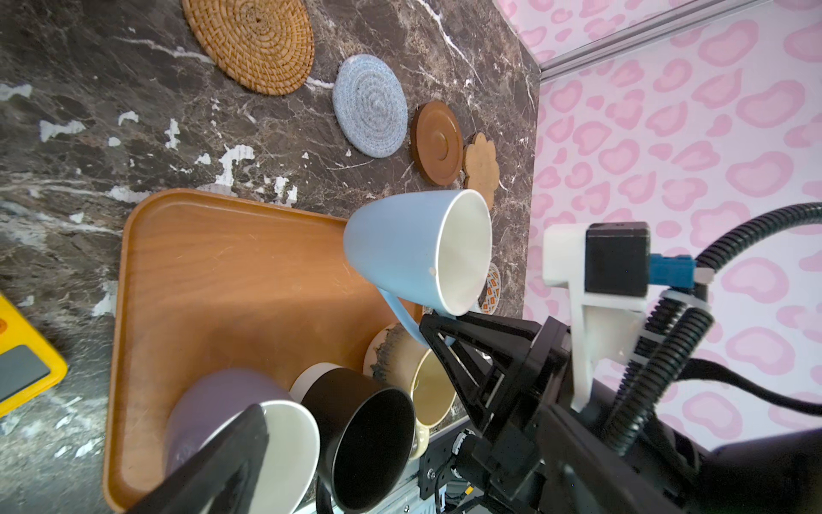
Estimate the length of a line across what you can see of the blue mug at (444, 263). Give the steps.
Physical span ~ 10.2 cm
Endpoints: (386, 197), (476, 299)
Apparent span = sqrt((476 - 386)**2 + (299 - 197)**2) = 136 px
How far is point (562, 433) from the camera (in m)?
0.081
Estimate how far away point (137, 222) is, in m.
0.197
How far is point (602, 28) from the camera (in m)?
0.606
